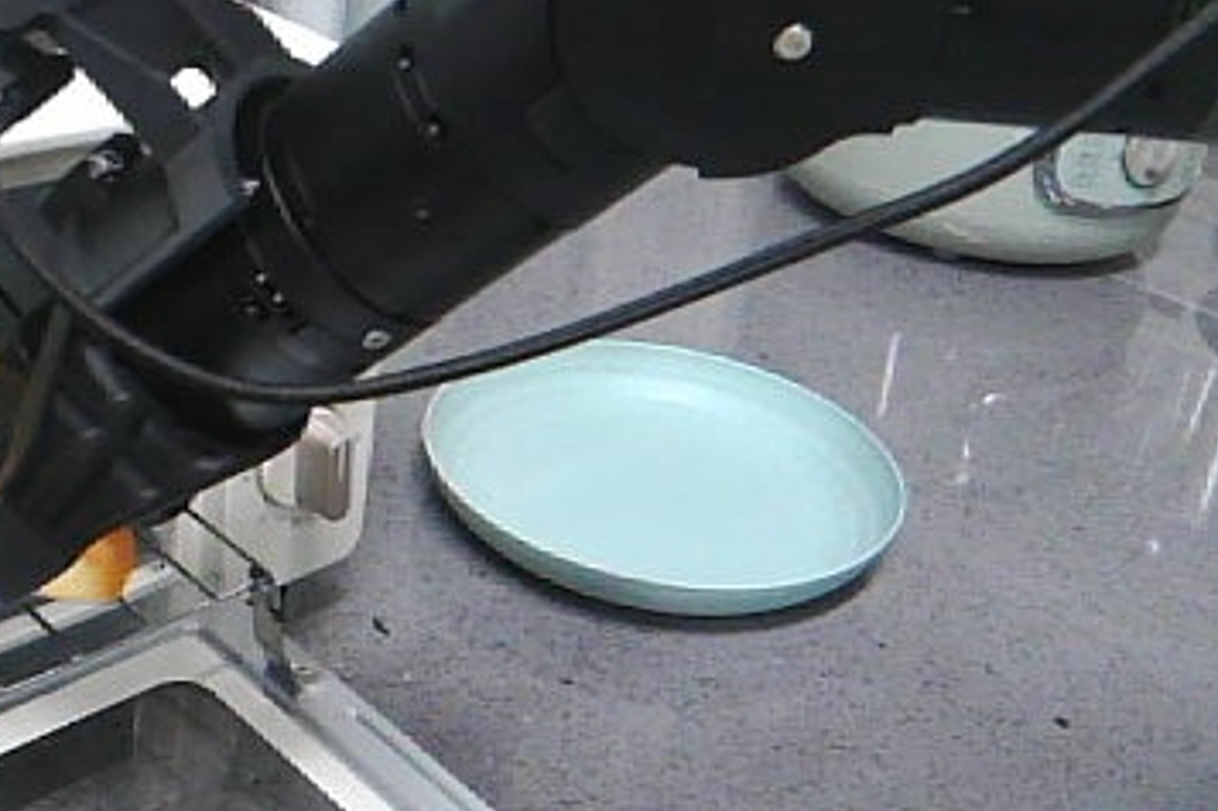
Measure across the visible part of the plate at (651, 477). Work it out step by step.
Real size ≈ 19.2 cm
Edge pixels: (425, 439), (901, 518)
Size in the image = √((901 - 425)² + (518 - 439)²) = 483 px
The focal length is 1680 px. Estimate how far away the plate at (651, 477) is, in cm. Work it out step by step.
Distance from the camera = focal length × real size / size in the image = 1680 × 19.2 / 483 = 66.8 cm
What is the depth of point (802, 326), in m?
0.850
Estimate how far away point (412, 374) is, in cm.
33.9
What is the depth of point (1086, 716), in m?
0.602
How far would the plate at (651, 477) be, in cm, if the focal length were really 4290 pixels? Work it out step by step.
Distance from the camera = focal length × real size / size in the image = 4290 × 19.2 / 483 = 170.5 cm
